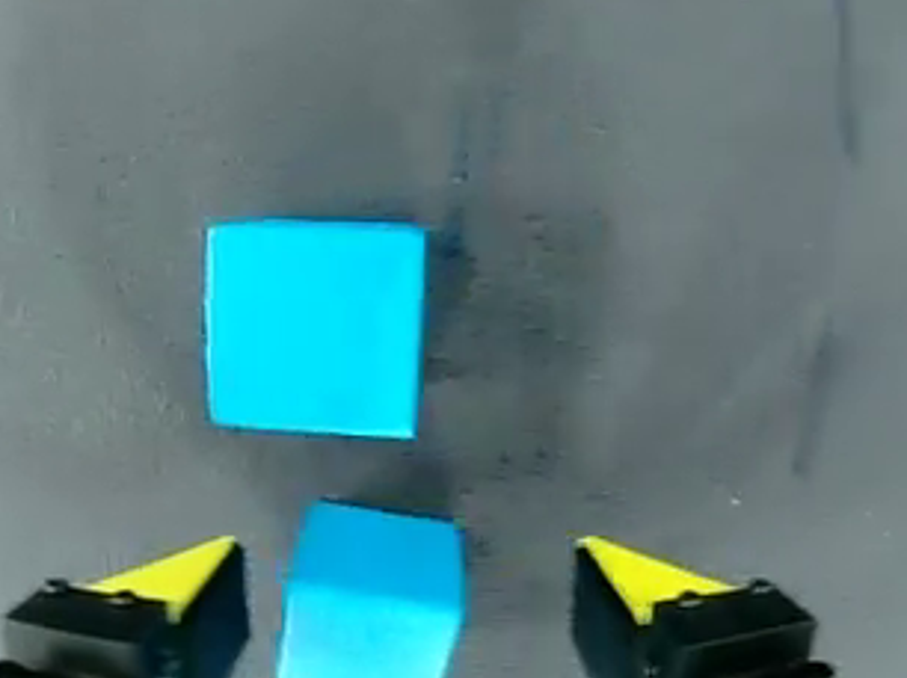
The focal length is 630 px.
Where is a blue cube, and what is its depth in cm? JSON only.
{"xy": [315, 303], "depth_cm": 8.3}
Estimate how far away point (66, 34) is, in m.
0.102
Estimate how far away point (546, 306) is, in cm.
11.3
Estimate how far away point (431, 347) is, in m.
0.115
